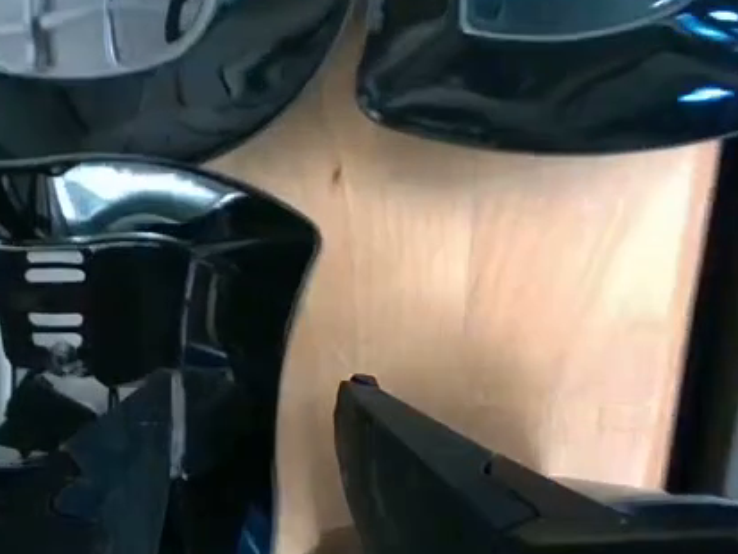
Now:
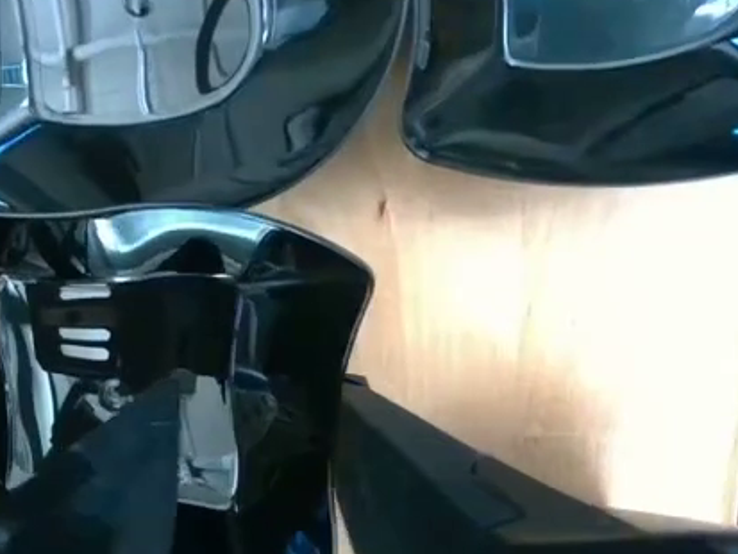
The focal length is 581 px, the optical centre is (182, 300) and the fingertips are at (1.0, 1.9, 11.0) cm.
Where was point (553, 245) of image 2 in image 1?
[501, 215]
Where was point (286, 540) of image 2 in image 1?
[242, 522]
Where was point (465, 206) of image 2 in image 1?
[417, 174]
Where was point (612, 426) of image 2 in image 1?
[551, 393]
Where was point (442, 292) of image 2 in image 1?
[392, 260]
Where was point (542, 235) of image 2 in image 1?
[492, 204]
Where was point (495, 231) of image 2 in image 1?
[446, 200]
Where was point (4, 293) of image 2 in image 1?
out of view
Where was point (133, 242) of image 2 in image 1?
[89, 201]
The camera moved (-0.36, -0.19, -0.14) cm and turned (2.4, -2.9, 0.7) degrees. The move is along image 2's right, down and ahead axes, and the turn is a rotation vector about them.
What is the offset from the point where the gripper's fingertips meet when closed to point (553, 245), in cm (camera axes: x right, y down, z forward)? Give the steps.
Same point in image 1: (501, 215)
Lens distortion: small, but the shift is too small to rely on once the turn is undone
Depth: about 9.5 cm
Right of the camera = (x - centre x) * depth / focal length = (553 - 182) * 9.5 / 581 = 6.1 cm
Down from the camera = (y - centre y) * depth / focal length = (245 - 300) * 9.5 / 581 = -0.9 cm
From the fingertips = (right, down, depth) - fingertips = (6.1, -0.9, 9.5) - (1.0, 1.9, 11.0) = (5.1, -2.8, -1.5) cm
If I closed now, would that point be between the fingertips? no
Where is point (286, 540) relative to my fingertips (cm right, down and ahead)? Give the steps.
Same point in image 1: (242, 522)
Lens distortion: too large to triangulate
Depth: about 10.0 cm
Right of the camera = (x - centre x) * depth / focal length = (286 - 182) * 10.0 / 581 = 1.8 cm
Down from the camera = (y - centre y) * depth / focal length = (540 - 300) * 10.0 / 581 = 4.1 cm
From the fingertips = (right, down, depth) - fingertips = (1.8, 4.1, 10.0) - (1.0, 1.9, 11.0) = (0.8, 2.2, -1.0) cm
If I closed now, would that point be between the fingertips? maybe
